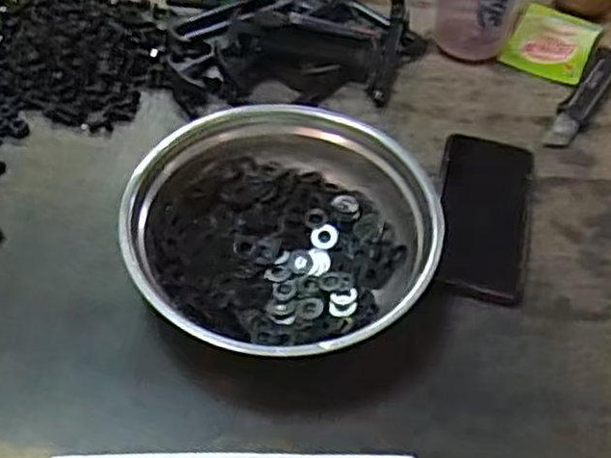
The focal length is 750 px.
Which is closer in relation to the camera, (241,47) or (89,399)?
(89,399)

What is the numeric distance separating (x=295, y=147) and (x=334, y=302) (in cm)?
13.9

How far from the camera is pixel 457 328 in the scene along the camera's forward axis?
1.786 ft

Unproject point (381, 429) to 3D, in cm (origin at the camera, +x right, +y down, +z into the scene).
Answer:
(5.0, 13.1, 49.3)

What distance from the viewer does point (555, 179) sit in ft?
2.157

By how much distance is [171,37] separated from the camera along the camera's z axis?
2.378 ft

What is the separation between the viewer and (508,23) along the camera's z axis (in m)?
0.746

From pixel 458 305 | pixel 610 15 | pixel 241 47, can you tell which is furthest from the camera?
pixel 610 15

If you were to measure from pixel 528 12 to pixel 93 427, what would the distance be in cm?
61.4

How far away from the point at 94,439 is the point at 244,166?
0.796 ft

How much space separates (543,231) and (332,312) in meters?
0.201

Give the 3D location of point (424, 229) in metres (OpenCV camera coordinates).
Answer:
(0.084, 0.000, 0.531)

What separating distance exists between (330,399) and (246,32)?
0.355m

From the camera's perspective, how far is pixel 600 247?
0.613m

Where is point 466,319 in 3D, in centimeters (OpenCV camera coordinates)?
(11.7, 6.6, 55.1)

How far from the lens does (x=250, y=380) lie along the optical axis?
50.9 cm

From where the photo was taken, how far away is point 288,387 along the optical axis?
0.508m

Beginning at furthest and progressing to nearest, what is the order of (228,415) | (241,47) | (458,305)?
(241,47) → (458,305) → (228,415)

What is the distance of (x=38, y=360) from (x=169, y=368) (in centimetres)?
9.1

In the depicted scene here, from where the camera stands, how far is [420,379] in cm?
51.5

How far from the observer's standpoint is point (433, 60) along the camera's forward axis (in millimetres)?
756

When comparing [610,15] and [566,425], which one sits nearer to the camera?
[566,425]

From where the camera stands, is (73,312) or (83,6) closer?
(73,312)
